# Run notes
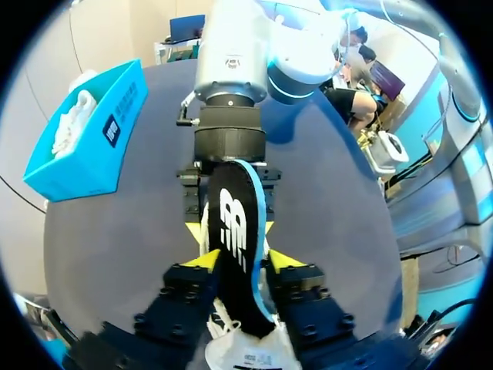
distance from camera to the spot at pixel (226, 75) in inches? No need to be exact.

6 inches

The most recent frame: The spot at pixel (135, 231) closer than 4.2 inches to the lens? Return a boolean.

false

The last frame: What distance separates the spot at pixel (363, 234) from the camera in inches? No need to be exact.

11 inches

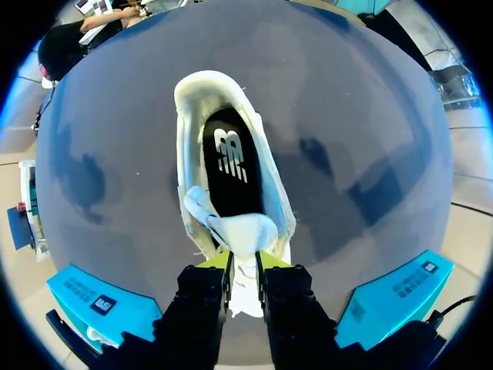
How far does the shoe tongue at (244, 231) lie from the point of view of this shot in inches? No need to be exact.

4 inches

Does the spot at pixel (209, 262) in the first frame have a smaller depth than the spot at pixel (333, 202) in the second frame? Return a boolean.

true

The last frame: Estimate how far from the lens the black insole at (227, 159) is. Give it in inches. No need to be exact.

7 inches

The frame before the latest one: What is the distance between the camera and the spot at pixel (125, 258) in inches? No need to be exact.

8 inches

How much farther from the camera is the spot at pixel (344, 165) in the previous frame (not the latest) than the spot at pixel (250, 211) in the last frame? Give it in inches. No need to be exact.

7 inches

